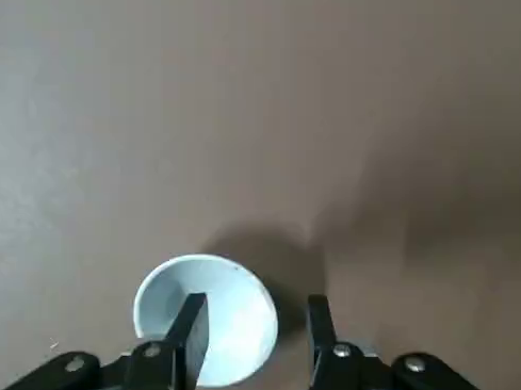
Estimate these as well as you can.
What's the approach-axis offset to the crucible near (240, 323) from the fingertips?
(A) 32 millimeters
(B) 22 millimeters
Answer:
(A)
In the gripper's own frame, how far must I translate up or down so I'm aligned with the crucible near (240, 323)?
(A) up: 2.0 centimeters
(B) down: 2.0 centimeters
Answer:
(B)
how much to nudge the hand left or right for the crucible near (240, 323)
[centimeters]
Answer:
left: 1.1 centimeters
